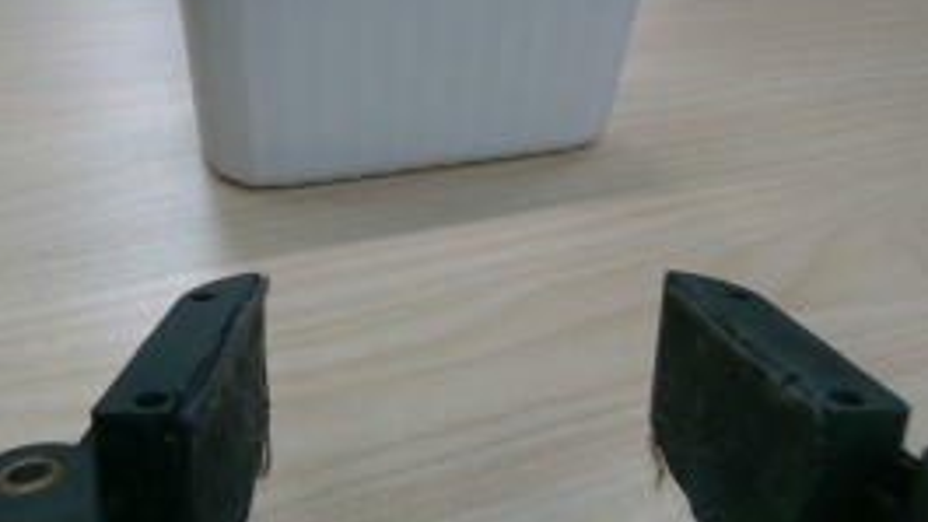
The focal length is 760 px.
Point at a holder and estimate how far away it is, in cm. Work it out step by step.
Position in the image: (414, 12)
Endpoints: (183, 19), (632, 19)
Apparent size = 632 - 183 = 449 px
True size ≈ 13.7 cm
Distance from the camera = focal length × true size / apparent size = 760 × 13.7 / 449 = 23.2 cm
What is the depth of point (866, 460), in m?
0.069
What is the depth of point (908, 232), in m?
0.242
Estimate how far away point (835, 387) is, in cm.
7.1
